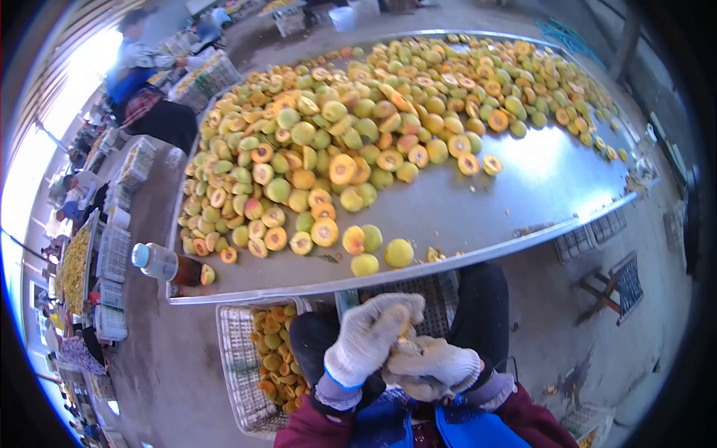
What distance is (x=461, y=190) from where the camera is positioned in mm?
543

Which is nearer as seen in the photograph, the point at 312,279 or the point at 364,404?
the point at 364,404

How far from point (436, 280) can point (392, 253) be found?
17.21 inches

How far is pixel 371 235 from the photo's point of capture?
520mm

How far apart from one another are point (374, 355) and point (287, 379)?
28.76 inches

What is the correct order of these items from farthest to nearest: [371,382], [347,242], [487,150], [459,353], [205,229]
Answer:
1. [205,229]
2. [487,150]
3. [347,242]
4. [371,382]
5. [459,353]

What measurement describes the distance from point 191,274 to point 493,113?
1.104 meters

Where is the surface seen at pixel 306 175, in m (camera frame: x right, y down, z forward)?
(-0.120, -0.124, 0.603)

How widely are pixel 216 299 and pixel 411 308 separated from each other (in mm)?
524

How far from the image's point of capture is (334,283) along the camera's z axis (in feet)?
1.564

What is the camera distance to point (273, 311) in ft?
2.615

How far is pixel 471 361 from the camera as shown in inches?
8.98

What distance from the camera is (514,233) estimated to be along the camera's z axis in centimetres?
45.2

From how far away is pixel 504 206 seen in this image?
50.1cm

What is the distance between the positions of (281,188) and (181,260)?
1.432 ft

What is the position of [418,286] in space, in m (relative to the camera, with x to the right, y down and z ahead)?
(0.259, 0.248, 0.836)

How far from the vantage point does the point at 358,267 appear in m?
0.507

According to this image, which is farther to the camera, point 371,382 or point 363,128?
point 363,128

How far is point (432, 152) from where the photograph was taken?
1.888 feet

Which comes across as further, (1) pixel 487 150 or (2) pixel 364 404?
(1) pixel 487 150

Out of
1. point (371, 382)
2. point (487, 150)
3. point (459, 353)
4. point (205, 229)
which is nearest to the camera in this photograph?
point (459, 353)

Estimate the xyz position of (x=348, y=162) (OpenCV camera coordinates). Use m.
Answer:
(-0.008, -0.143, 0.540)

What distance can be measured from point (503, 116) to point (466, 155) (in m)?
0.230
